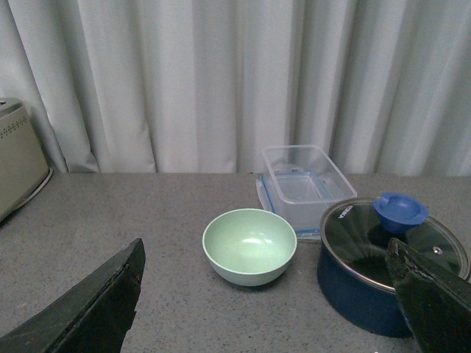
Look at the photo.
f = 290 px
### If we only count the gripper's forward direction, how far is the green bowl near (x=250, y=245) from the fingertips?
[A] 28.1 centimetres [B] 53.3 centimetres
A

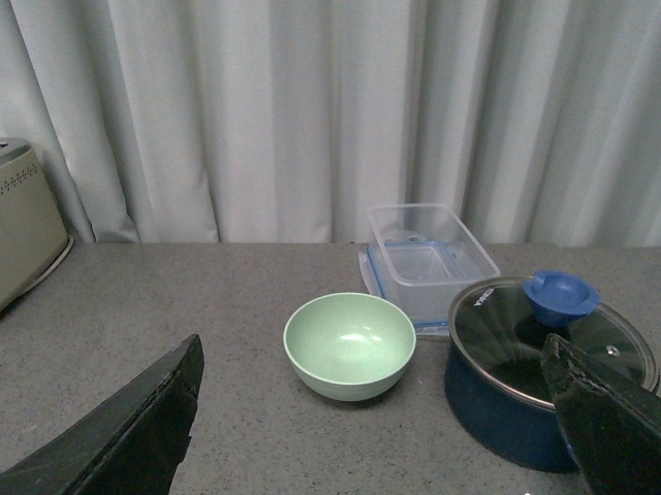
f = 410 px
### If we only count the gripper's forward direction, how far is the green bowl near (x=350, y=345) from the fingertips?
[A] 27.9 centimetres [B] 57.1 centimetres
A

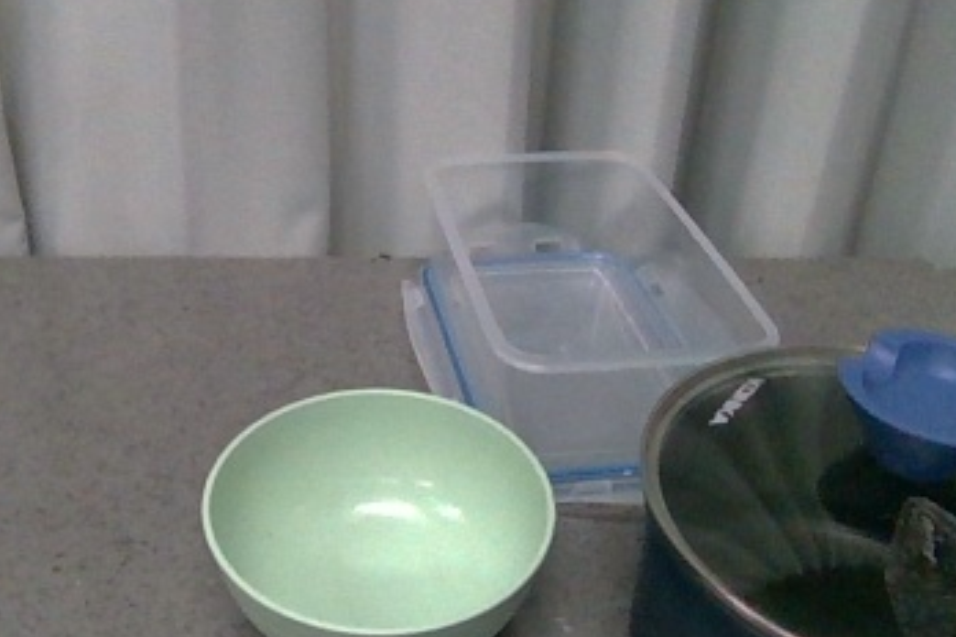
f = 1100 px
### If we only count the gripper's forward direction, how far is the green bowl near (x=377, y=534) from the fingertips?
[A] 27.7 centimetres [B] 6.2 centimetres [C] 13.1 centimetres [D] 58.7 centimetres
A

